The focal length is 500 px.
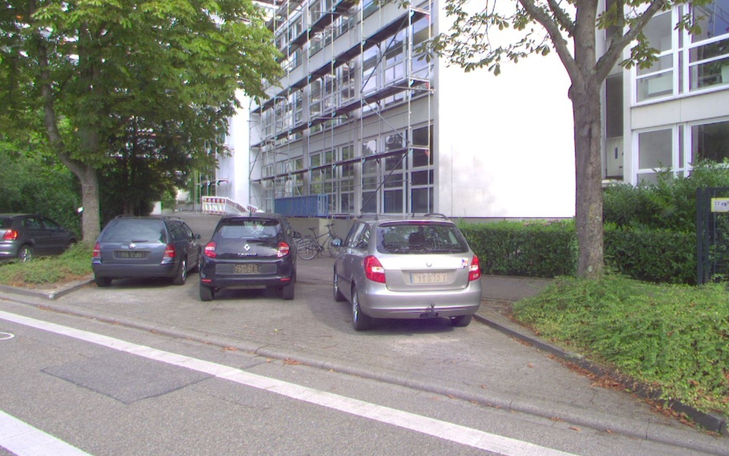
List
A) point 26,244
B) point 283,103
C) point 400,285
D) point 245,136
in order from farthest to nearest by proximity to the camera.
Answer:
point 245,136 > point 283,103 > point 26,244 > point 400,285

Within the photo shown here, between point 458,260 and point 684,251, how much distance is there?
6.15 m

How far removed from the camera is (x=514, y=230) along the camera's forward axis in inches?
466

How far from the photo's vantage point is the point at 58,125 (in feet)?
46.5

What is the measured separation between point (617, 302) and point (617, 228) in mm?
5301

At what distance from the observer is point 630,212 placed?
1069 cm

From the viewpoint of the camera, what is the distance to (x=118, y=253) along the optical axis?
32.8ft

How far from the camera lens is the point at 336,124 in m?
22.8

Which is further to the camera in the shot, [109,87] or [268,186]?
[268,186]

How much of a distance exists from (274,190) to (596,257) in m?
24.8

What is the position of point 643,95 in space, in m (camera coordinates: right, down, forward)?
(9.80, -4.46, 16.91)

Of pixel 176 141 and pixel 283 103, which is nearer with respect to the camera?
pixel 176 141

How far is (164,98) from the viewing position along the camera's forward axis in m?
17.9

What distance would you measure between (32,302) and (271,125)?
22.4m

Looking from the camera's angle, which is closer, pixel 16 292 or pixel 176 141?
pixel 16 292

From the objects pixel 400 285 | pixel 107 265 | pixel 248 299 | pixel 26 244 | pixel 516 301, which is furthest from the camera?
pixel 26 244

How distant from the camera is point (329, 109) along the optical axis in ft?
74.2

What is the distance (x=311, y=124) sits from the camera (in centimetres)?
2217

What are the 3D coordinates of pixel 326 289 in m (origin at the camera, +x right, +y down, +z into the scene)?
(-0.77, 1.23, 10.68)

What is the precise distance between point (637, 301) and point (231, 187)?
1112 inches

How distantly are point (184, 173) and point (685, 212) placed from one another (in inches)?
747

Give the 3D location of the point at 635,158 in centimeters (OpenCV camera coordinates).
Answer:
(941, -231, 1679)

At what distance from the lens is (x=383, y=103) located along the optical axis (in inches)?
719
